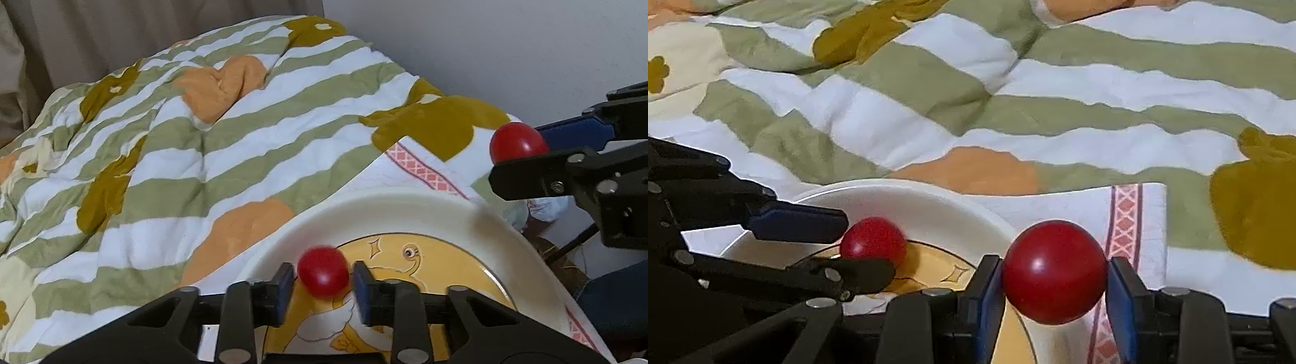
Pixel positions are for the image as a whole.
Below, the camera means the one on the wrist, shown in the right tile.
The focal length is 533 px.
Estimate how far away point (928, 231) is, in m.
0.254
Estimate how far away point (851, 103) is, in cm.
54.7
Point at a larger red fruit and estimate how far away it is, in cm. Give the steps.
Pixel: (1054, 279)
Opposite edges: (1017, 236), (1091, 310)
Size in pixels = sqrt((1091 - 1017)^2 + (310 - 236)^2) = 105 px
Physical size: about 2.8 cm
Depth = focal length * physical size / size in pixels = 533 * 2.8 / 105 = 14.2 cm
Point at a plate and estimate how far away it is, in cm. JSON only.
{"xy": [974, 213], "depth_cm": 24.2}
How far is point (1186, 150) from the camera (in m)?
0.470
